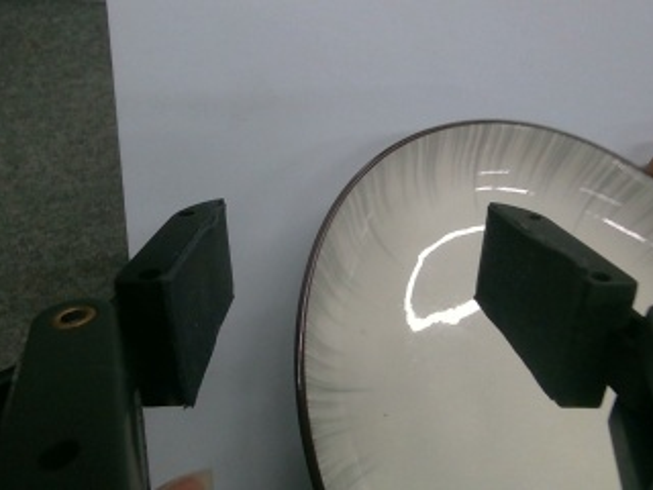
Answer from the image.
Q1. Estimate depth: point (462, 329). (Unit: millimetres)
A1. 150

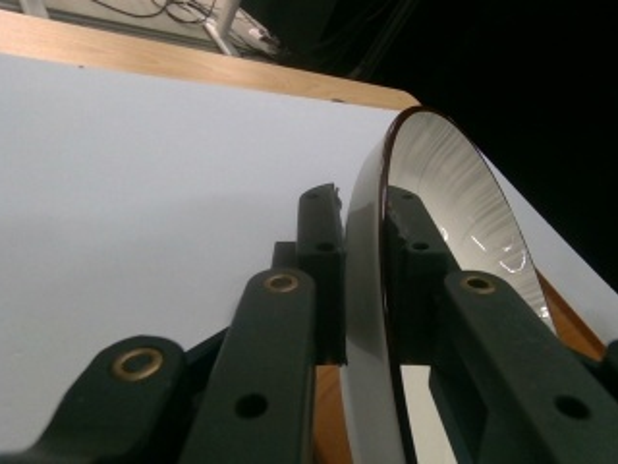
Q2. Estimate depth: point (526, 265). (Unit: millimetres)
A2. 192

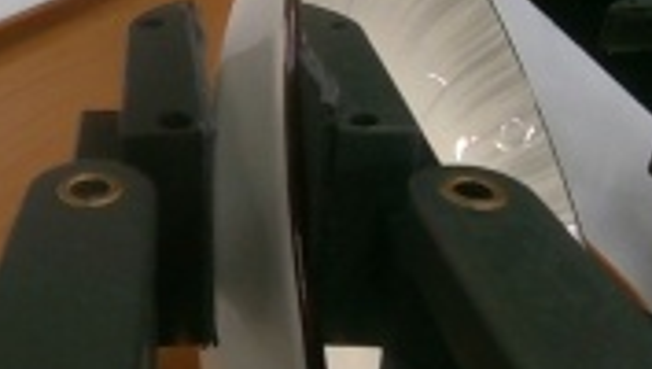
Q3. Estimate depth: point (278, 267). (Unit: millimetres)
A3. 85

